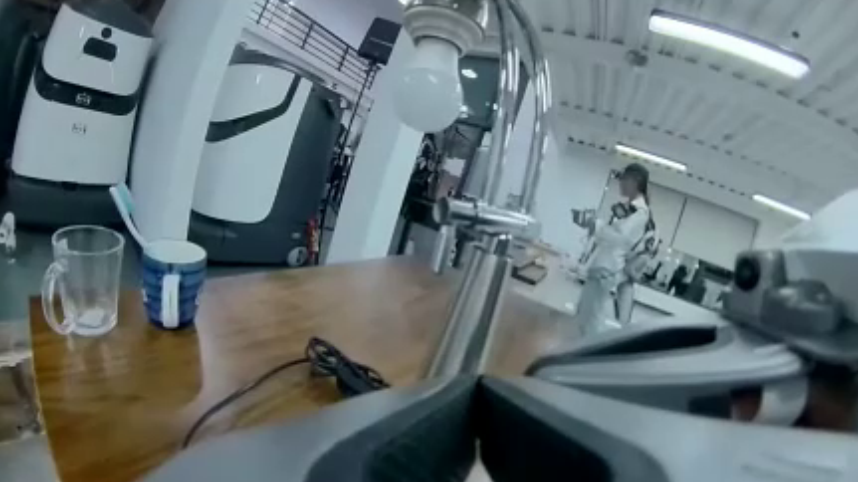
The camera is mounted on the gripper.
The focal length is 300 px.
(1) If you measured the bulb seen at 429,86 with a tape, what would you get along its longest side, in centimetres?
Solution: 5.9 centimetres
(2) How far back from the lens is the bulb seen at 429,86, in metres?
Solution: 0.173 metres
